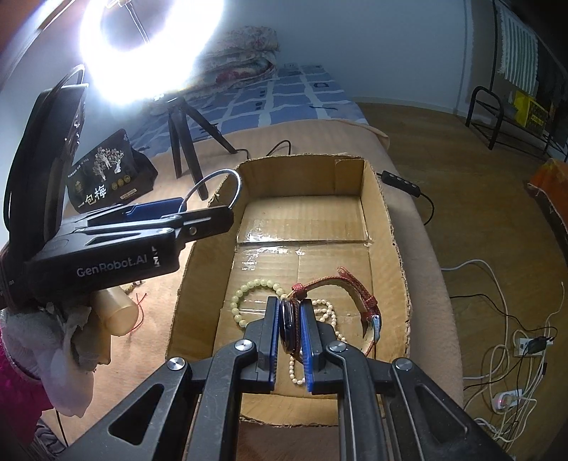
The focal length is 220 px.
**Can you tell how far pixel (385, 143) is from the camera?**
15.9 in from the camera.

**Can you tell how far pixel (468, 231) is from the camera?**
23.1 in from the camera.

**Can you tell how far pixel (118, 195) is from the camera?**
14.5 in from the camera.

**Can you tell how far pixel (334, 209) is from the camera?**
10.6 in from the camera.

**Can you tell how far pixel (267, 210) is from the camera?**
11.2 in from the camera.

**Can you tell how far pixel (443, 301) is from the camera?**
7.6 in from the camera.

